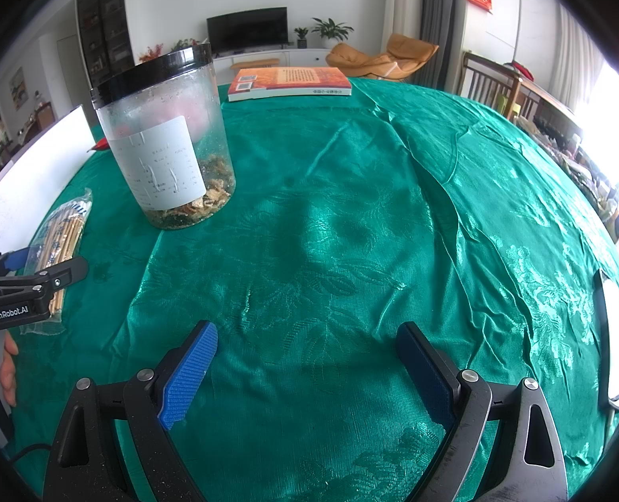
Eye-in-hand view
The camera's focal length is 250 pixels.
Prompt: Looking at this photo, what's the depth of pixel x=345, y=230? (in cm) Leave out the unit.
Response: 15.8

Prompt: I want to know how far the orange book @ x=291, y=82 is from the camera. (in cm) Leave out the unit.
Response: 33.9

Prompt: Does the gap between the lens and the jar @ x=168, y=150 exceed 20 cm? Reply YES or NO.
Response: NO

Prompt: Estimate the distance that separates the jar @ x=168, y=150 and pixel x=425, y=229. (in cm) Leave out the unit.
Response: 17.4

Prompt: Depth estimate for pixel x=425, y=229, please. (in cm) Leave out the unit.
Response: 15.9

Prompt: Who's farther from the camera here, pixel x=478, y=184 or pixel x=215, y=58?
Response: pixel x=215, y=58

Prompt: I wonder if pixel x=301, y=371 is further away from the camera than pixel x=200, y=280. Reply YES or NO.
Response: NO

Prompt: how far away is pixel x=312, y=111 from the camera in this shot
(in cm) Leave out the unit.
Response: 29.3

